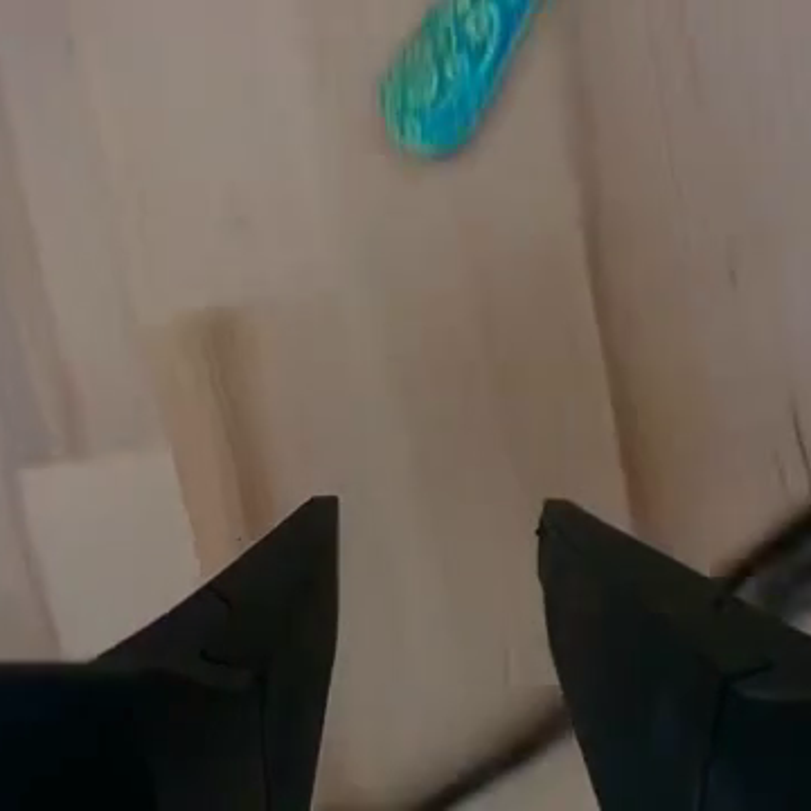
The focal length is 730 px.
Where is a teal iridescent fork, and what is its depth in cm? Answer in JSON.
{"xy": [442, 79], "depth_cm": 13.3}
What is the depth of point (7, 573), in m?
0.174
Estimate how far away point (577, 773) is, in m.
0.150
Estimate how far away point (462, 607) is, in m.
0.150
